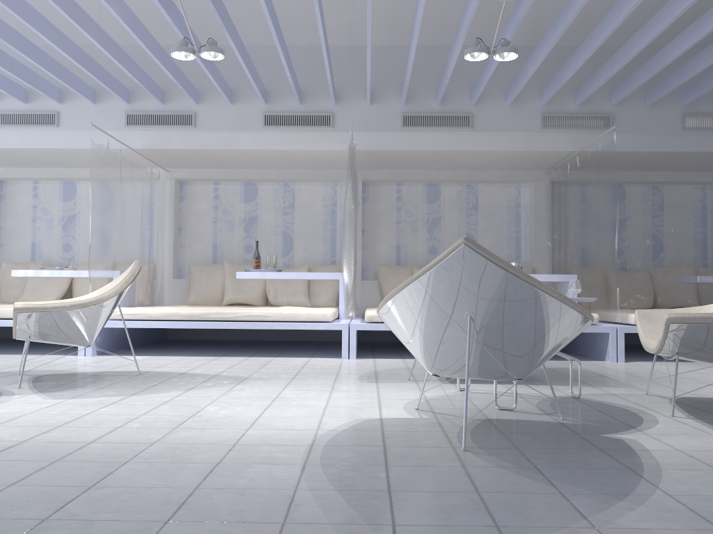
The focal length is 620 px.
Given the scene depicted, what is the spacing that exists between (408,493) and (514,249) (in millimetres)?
5986

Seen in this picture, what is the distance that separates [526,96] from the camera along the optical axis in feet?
20.4

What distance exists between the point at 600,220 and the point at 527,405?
2970 millimetres

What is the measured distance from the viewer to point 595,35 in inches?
186

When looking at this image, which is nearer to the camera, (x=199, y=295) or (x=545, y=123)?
(x=545, y=123)

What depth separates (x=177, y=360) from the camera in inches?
194

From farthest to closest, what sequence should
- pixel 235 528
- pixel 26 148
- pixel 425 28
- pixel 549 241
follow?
1. pixel 549 241
2. pixel 26 148
3. pixel 425 28
4. pixel 235 528

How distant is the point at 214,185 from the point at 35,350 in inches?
109

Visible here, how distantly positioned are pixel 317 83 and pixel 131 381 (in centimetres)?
372

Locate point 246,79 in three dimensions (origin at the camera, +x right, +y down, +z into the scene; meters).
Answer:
(-1.12, -1.91, 6.28)

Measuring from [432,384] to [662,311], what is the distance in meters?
1.38

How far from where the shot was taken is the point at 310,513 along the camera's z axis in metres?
1.52

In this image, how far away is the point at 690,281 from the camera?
6039 mm

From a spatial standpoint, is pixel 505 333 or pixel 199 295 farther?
pixel 199 295

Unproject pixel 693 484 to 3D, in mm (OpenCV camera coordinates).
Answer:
(972, 631, 1784)

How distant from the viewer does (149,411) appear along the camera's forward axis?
2.82 metres

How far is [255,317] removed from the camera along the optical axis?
518 cm

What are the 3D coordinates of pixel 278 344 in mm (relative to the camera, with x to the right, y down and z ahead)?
(-834, 826, 6572)

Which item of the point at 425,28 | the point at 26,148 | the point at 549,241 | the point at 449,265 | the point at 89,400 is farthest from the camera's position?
the point at 549,241

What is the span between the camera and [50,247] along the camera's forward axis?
7.45 metres

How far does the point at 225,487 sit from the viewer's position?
173cm

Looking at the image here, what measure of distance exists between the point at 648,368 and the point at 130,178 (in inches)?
194
